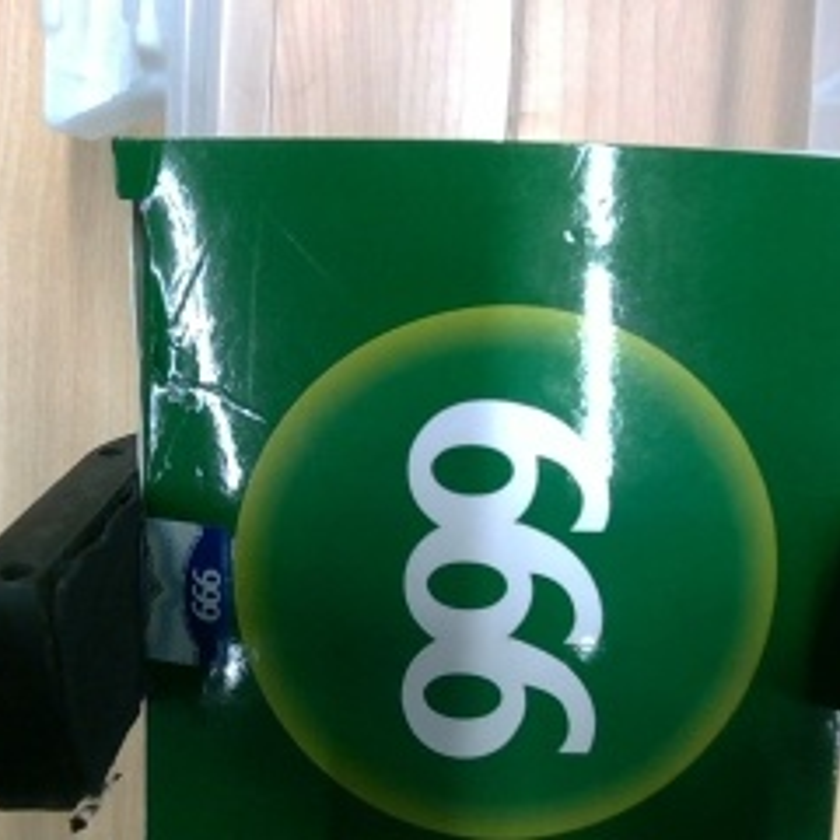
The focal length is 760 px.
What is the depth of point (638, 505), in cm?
7.6
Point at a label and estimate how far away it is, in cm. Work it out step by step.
Location: (505, 551)
Endpoints: (236, 570), (775, 570)
Size in the image = 775 - 236 = 539 px
Actual size: about 5.5 cm
Depth = focal length * actual size / size in the image = 760 * 5.5 / 539 = 7.8 cm
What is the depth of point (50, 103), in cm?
17.4
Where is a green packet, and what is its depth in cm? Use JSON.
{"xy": [509, 351], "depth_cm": 7.4}
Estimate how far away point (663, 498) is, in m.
0.076
